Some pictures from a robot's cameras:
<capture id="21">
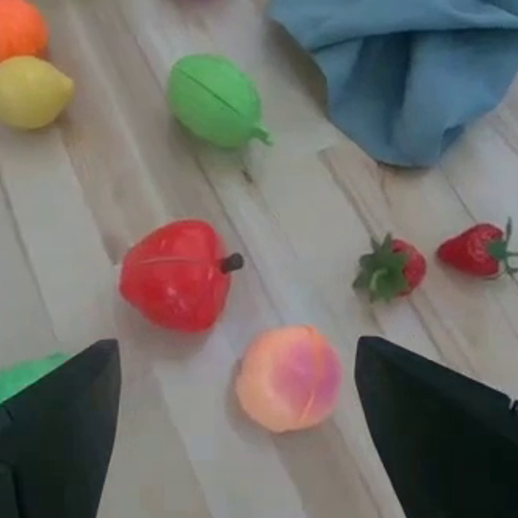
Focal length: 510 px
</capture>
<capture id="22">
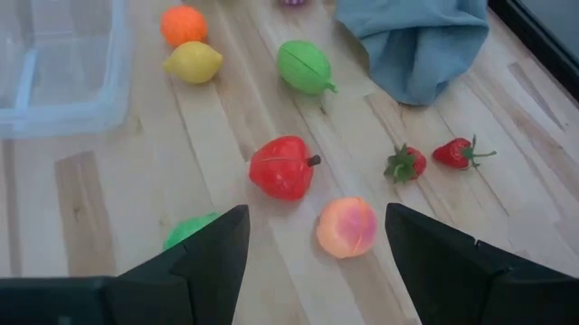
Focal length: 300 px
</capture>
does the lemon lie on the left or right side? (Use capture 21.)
left
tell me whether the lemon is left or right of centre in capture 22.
left
